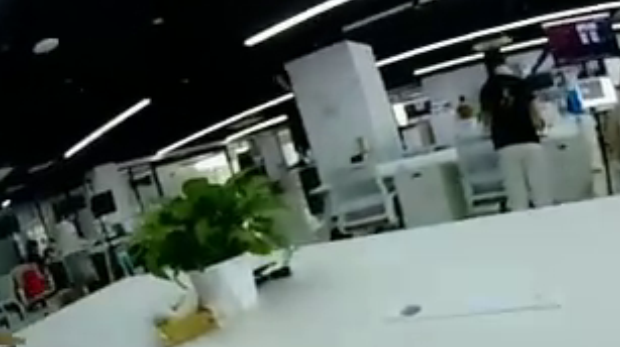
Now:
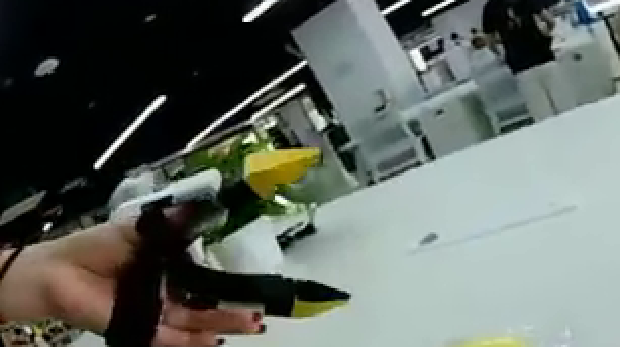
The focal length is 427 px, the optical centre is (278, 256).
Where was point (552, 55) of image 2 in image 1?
[536, 139]
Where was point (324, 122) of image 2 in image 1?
[296, 158]
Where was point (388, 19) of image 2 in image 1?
[382, 70]
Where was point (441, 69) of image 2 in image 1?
[423, 130]
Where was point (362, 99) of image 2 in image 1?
[341, 145]
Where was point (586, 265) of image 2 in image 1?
out of view
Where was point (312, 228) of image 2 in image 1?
[287, 271]
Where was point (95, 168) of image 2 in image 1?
[66, 156]
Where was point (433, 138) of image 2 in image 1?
[404, 198]
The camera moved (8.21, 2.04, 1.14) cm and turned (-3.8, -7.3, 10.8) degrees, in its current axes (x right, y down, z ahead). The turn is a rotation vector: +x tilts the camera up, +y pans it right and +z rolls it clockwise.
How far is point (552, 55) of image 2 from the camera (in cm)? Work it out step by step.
In image 1: (536, 139)
Lens distortion: too large to triangulate
Depth by eye ≈ 220.1 cm
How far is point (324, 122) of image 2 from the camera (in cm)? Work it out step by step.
In image 1: (296, 158)
Lens distortion: too large to triangulate
Depth by eye ≈ 577.8 cm
